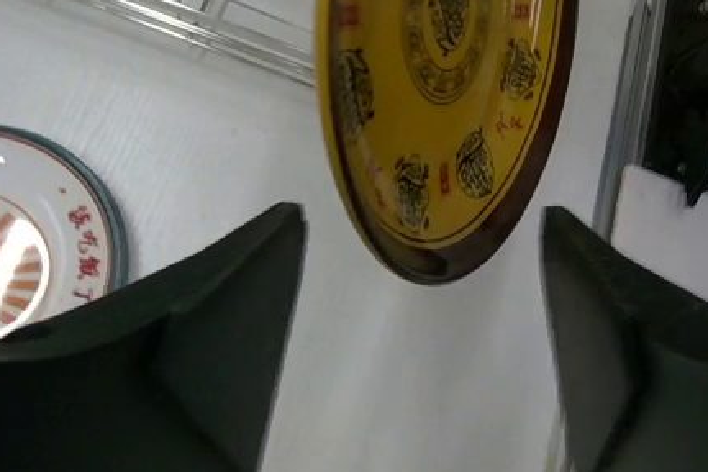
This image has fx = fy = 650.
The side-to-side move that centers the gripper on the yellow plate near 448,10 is 0.7 cm right.
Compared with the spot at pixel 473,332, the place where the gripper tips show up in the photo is higher.
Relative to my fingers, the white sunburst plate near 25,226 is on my left.
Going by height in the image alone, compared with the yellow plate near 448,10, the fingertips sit lower.
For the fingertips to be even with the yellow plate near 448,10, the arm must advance 7.2 cm.
